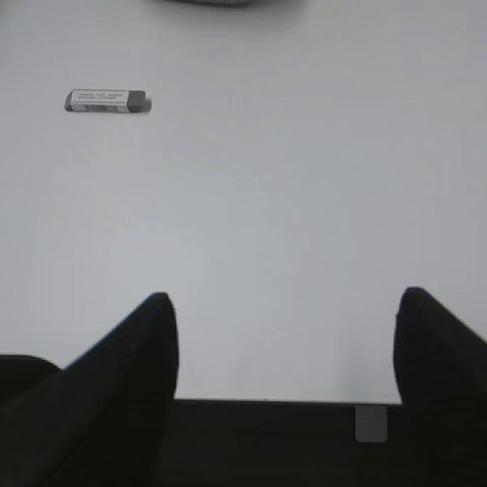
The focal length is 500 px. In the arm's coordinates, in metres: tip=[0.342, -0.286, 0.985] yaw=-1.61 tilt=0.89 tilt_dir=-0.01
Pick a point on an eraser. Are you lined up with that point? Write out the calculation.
Eraser: at (81, 100)
Where the gripper would land if lowered vertically: (293, 416)
Offset right in the picture ~ -0.161 m
Offset up in the picture ~ 0.231 m
Picture right, in the arm's axes = (cos(yaw), sin(yaw)) = (cos(-1.61), sin(-1.61)) = (-0.039, -0.999)
Picture up, in the arm's axes = (-sin(yaw), cos(yaw)) = (0.999, -0.039)
Move = offset right * picture right + offset up * picture up = -0.161 * (-0.039, -0.999) + 0.231 * (0.999, -0.039) = (0.237, 0.152) m
Target = tip + move = (0.342, -0.286) + (0.237, 0.152) = (0.579, -0.134) m
Length of the move = sqrt(0.237**2 + 0.152**2) = 0.282 m
Lined up (within 0.02 m)? 0.282 >= 0.02, so no
